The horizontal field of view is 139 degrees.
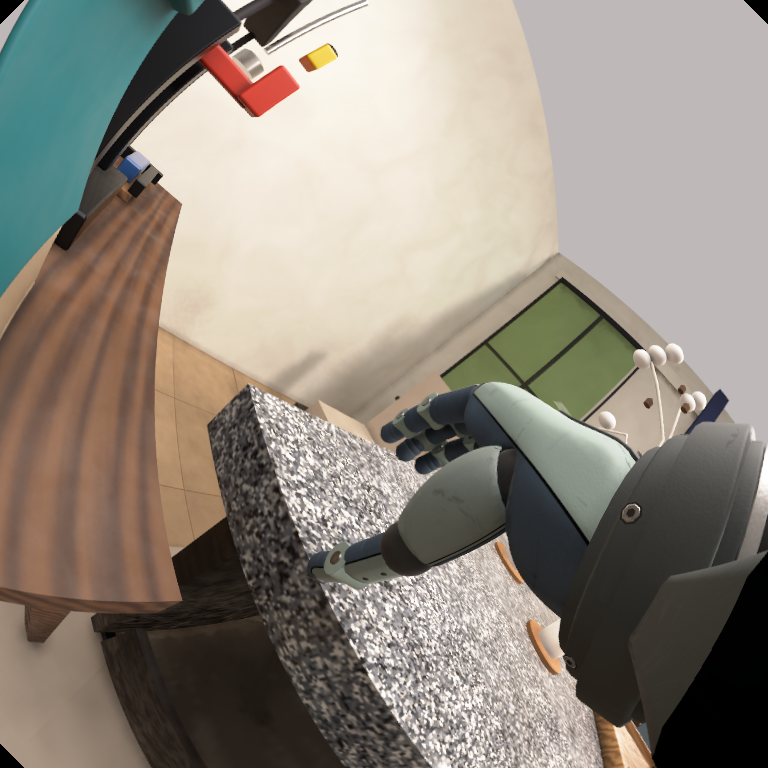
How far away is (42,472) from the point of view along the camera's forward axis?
85 mm

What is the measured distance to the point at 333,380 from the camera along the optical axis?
2632 millimetres

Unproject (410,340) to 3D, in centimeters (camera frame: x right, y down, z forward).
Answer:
(23.0, -37.7, 272.8)

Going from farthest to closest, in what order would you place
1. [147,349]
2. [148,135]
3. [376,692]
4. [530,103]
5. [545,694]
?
[530,103] → [148,135] → [545,694] → [147,349] → [376,692]

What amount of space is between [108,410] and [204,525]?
114.0 centimetres

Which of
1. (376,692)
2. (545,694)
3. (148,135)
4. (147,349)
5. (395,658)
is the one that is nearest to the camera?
(376,692)

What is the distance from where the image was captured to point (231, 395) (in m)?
1.791

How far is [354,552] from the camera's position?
0.096 metres

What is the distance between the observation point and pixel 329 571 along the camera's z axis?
0.097m

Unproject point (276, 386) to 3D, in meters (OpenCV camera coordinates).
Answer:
(-0.830, 0.019, 2.355)

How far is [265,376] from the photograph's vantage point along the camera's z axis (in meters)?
2.224

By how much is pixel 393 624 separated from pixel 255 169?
1.684 meters

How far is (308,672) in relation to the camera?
0.427ft

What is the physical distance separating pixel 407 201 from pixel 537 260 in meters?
1.703

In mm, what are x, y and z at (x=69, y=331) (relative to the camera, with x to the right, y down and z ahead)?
(-219, -37, 141)

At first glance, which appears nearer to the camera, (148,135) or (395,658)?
(395,658)

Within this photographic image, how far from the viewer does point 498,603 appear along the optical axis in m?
0.371

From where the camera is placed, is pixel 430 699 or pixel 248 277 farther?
pixel 248 277

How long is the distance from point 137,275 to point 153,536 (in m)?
0.269

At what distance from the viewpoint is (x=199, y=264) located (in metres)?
1.398

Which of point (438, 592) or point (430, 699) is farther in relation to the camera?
point (438, 592)

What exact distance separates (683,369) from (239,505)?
122.97 inches

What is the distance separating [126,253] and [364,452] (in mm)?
365
